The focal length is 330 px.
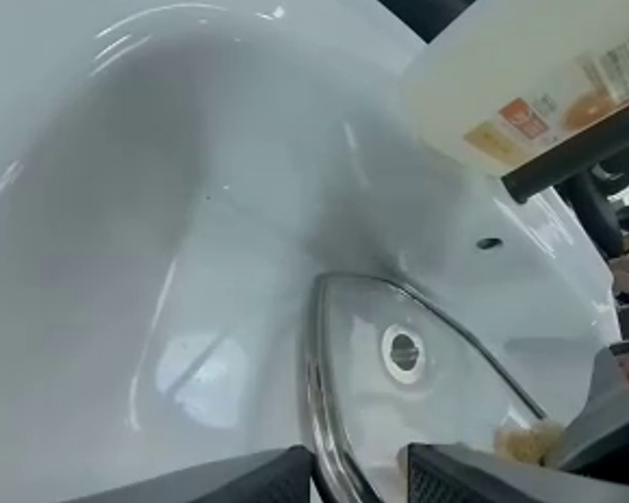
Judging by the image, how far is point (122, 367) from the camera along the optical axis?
153 mm

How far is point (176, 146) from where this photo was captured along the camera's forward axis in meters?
0.171

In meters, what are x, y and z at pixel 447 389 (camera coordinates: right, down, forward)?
(0.130, 0.135, 0.288)

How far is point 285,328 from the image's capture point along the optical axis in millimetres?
219

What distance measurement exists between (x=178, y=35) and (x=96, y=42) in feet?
0.129

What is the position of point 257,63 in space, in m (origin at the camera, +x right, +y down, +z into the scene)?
(-0.032, -0.099, 0.163)

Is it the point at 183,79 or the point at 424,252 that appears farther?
the point at 424,252

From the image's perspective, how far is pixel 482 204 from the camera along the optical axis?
221mm

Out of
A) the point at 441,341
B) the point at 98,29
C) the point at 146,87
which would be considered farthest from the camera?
the point at 441,341

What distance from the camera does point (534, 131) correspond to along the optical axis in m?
0.162

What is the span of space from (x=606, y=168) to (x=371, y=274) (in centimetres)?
152.9

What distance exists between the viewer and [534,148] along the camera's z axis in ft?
0.584

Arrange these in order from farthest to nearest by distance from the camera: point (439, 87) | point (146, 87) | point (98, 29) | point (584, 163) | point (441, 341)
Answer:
point (441, 341)
point (584, 163)
point (439, 87)
point (146, 87)
point (98, 29)

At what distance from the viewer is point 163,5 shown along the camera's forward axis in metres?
0.126

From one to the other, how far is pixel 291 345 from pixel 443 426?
6.96 inches

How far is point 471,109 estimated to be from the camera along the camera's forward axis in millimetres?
158

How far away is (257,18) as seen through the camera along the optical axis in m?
0.157

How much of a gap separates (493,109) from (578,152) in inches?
4.26

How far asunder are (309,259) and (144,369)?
0.445 feet

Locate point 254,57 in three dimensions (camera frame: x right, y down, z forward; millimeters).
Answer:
(-33, -101, 161)

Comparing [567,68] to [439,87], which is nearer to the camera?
[567,68]

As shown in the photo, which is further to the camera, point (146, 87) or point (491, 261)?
point (491, 261)

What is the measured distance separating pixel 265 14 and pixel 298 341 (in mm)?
200
